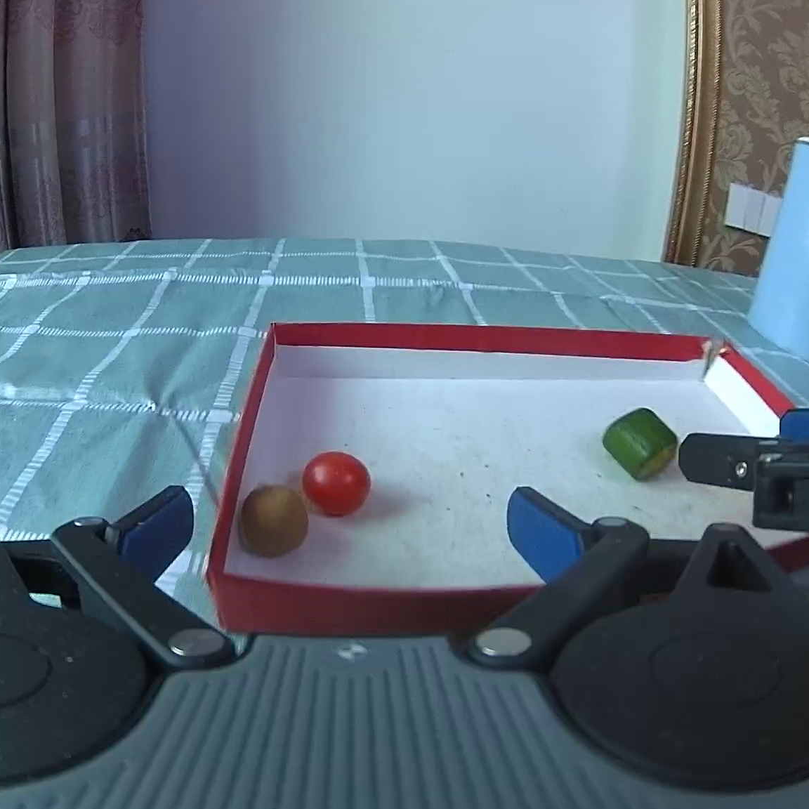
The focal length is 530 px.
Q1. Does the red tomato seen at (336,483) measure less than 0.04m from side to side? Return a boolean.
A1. True

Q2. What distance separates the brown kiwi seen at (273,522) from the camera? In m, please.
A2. 0.184m

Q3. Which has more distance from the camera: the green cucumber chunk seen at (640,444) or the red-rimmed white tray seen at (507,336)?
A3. The red-rimmed white tray

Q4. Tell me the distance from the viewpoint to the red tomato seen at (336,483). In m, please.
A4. 0.207m

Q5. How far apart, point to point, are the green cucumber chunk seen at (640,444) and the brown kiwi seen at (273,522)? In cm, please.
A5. 17.9cm

